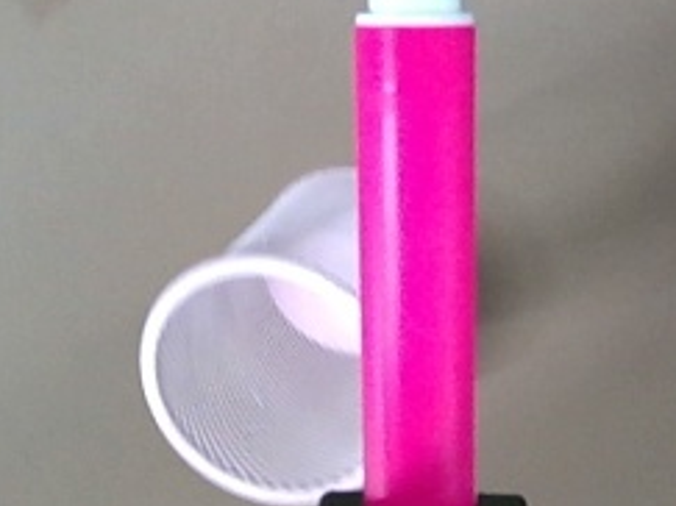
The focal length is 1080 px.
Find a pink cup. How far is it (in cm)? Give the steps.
Position in the image: (248, 382)
Edges: (247, 225), (252, 503)
Size in the image = sqrt((252 - 247)**2 + (503 - 225)**2) = 278 px
True size ~ 9.5 cm
Depth = focal length * true size / size in the image = 1080 * 9.5 / 278 = 36.9 cm
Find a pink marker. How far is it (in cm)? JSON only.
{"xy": [418, 279], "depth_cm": 13.3}
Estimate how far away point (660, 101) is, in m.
0.393
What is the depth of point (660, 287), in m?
0.416
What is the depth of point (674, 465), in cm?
43.9
